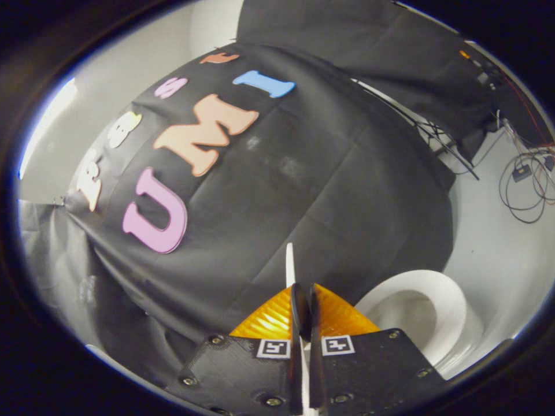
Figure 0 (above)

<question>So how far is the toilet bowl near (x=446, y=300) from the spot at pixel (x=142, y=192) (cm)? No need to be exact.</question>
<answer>100 cm</answer>
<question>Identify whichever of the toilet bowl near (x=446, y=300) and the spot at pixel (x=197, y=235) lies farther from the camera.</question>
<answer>the spot at pixel (x=197, y=235)</answer>
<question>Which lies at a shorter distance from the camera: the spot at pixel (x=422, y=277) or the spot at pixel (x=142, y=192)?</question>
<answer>the spot at pixel (x=422, y=277)</answer>
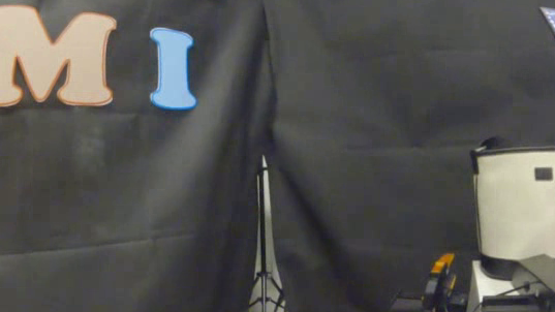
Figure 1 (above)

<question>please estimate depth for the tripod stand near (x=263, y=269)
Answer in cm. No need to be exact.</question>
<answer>117 cm</answer>
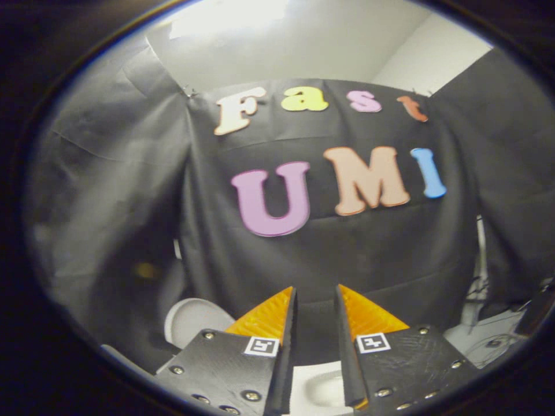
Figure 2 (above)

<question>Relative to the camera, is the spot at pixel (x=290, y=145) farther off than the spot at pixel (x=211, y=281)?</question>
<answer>yes</answer>
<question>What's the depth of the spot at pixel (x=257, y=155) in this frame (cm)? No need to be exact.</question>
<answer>81 cm</answer>
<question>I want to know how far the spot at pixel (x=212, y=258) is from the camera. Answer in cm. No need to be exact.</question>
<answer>71 cm</answer>
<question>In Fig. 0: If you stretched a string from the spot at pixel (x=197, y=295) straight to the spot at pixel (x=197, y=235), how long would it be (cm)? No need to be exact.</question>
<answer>27 cm</answer>
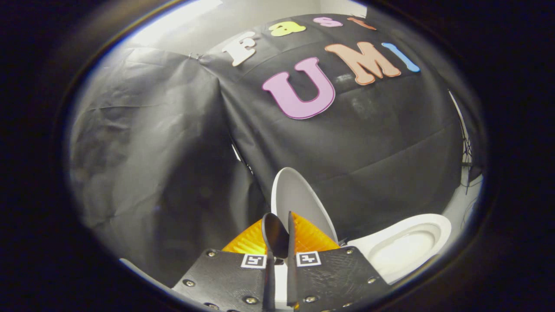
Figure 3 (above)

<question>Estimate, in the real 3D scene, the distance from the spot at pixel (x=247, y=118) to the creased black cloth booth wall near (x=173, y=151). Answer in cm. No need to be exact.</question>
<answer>42 cm</answer>
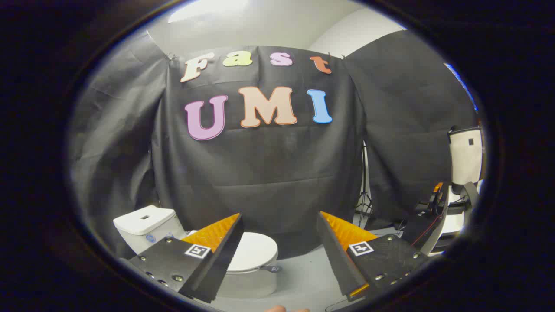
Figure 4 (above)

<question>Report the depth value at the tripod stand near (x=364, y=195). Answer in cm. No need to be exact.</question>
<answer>101 cm</answer>
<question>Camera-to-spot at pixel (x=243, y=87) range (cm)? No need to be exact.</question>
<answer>83 cm</answer>
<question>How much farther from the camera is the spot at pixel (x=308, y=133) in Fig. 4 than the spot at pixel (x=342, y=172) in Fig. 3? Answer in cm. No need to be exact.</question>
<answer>33 cm</answer>
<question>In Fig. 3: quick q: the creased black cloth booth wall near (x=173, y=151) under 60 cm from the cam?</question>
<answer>yes</answer>
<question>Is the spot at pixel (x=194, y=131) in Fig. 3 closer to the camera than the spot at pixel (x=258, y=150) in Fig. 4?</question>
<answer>yes</answer>
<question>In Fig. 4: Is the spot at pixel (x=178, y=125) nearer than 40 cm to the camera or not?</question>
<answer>no</answer>
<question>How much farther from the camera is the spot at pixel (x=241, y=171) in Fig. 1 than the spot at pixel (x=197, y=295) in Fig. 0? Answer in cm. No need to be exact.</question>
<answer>56 cm</answer>
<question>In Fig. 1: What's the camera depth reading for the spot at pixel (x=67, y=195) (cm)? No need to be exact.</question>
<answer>72 cm</answer>
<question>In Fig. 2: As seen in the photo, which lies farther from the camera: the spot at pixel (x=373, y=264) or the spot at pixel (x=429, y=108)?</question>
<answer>the spot at pixel (x=429, y=108)</answer>
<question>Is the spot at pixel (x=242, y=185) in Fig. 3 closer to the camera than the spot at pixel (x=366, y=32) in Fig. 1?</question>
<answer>yes</answer>
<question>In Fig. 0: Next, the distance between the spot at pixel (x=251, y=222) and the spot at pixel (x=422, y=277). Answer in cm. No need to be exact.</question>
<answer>55 cm</answer>
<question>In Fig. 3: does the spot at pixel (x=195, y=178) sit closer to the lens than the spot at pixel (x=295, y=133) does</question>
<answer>yes</answer>
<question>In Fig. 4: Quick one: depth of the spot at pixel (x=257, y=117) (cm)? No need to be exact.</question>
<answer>86 cm</answer>
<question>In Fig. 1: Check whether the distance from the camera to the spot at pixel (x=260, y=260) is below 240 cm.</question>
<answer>yes</answer>
